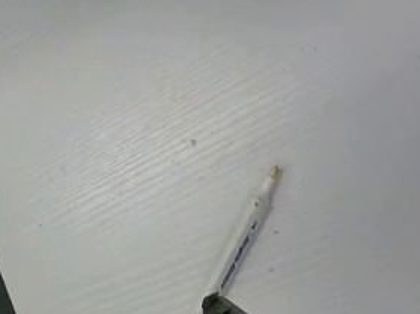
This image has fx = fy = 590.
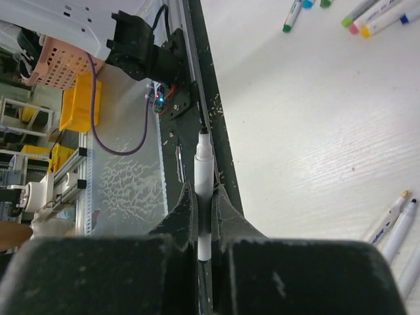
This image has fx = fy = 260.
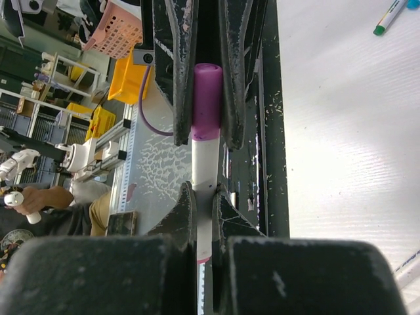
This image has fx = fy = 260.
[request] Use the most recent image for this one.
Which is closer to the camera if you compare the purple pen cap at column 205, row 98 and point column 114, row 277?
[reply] point column 114, row 277
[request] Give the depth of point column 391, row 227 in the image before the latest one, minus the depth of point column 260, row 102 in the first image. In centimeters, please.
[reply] -11.2
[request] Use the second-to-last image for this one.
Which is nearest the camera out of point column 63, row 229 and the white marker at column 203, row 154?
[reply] white marker at column 203, row 154
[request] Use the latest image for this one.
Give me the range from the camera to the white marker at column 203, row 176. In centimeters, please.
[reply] 12.0
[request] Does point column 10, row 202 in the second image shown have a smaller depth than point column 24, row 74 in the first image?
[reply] No
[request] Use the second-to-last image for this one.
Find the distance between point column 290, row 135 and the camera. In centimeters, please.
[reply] 32.2
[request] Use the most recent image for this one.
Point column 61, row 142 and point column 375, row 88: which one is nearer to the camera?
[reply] point column 375, row 88
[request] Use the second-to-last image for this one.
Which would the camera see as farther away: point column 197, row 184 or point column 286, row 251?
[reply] point column 197, row 184
